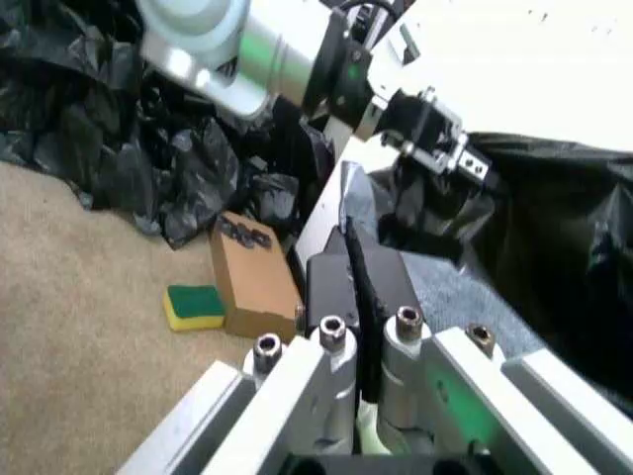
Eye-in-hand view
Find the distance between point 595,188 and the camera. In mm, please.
237 mm.
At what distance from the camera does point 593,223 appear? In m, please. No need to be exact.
0.24 m.
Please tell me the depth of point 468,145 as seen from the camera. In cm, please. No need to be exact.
28 cm.
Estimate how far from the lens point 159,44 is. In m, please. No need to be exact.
0.25 m.
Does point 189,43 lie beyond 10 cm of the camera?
Yes.
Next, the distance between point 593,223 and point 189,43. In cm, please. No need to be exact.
32 cm.
